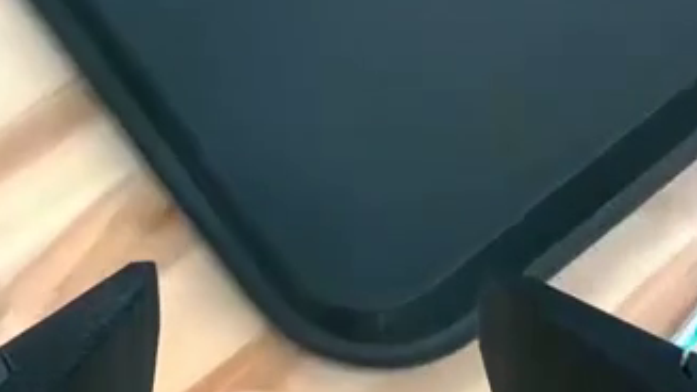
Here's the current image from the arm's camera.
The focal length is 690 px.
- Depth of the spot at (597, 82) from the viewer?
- 12.9 in
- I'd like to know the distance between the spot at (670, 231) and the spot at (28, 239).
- 11.2 in
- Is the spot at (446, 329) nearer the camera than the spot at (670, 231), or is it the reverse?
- the spot at (446, 329)
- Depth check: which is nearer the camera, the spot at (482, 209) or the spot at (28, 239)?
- the spot at (28, 239)
